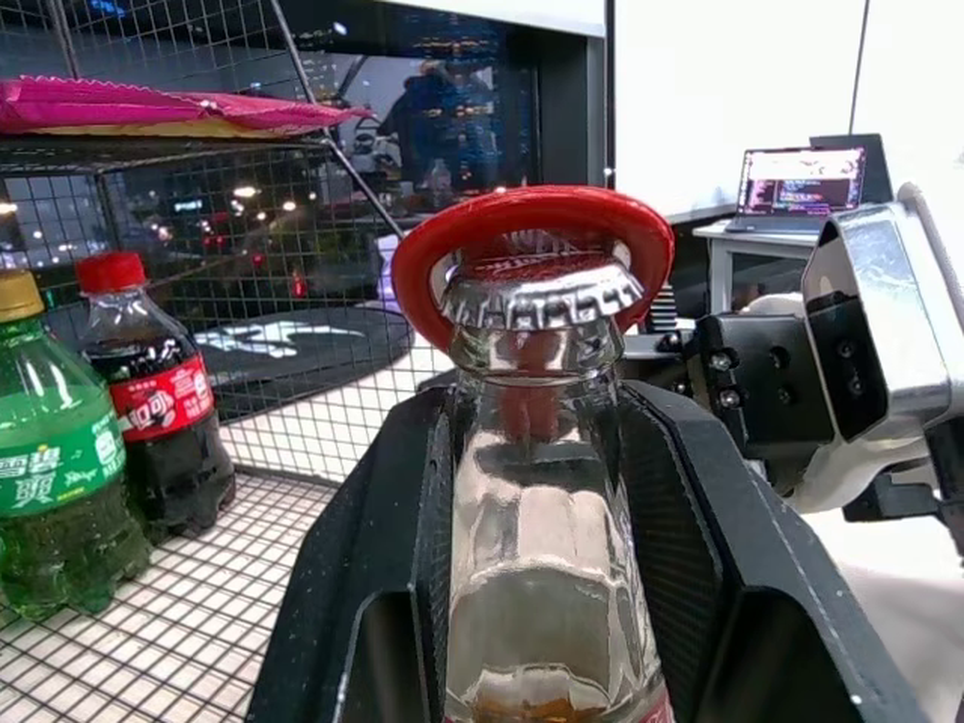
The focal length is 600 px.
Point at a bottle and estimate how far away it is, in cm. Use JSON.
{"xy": [148, 360], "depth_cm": 30.6}
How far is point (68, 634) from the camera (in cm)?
27.9
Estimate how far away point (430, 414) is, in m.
0.089
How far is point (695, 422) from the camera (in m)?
0.079
